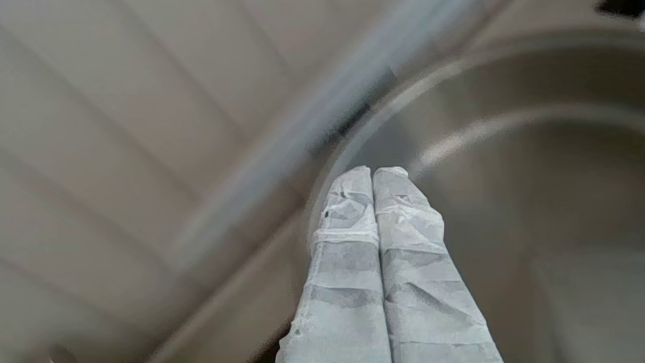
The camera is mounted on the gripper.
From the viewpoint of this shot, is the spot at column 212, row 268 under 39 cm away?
no
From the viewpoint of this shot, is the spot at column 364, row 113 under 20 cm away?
no
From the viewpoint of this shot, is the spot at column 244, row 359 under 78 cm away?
yes
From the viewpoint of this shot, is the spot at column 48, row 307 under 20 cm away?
no
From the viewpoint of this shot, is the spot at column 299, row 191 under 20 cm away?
no
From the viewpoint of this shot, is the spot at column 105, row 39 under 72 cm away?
yes
